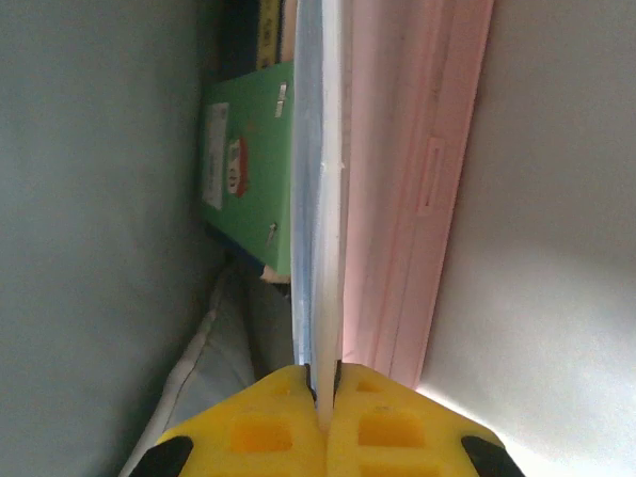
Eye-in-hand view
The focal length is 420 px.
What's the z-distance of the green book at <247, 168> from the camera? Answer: approximately 22.4 centimetres
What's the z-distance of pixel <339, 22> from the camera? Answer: approximately 7.9 centimetres
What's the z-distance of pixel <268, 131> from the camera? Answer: approximately 20.1 centimetres
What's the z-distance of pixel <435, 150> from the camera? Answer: approximately 15.2 centimetres
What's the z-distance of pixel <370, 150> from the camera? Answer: approximately 14.5 centimetres
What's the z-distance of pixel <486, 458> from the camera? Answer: approximately 5.6 centimetres
